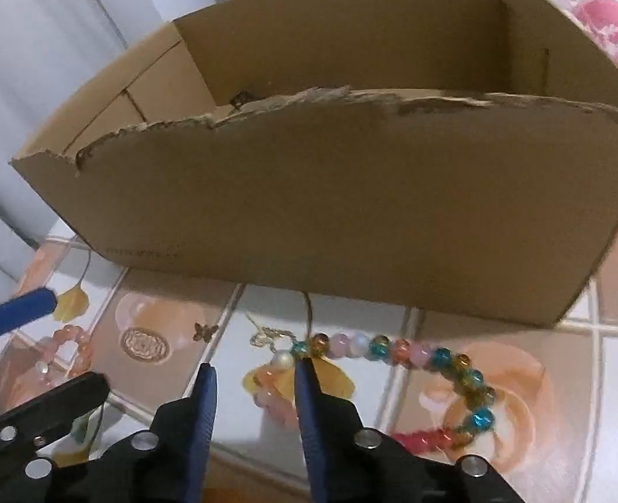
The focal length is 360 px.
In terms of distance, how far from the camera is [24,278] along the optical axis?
0.272 meters

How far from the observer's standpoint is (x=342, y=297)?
0.594 feet

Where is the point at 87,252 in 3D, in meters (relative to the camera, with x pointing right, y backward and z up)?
(-0.188, -0.264, 0.002)

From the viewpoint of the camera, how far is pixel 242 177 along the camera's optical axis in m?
0.124

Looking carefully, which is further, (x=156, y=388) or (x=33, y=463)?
(x=156, y=388)

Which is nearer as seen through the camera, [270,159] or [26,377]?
[270,159]

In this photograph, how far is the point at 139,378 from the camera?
0.177 metres

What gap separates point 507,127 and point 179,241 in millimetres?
159

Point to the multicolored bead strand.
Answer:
[408, 356]

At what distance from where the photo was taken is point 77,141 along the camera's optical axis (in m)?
0.206

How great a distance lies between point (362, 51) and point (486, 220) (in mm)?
232

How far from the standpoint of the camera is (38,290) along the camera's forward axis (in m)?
0.168

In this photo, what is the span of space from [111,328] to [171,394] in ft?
0.242

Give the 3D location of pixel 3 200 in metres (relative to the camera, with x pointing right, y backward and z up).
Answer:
(-1.021, -0.885, 0.208)

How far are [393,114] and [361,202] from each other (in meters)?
0.038

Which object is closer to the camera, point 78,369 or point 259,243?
point 259,243

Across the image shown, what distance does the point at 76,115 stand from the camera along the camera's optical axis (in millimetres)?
201

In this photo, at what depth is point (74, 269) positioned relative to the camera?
0.255 m

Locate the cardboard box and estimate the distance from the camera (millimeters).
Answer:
[344,204], 123 millimeters
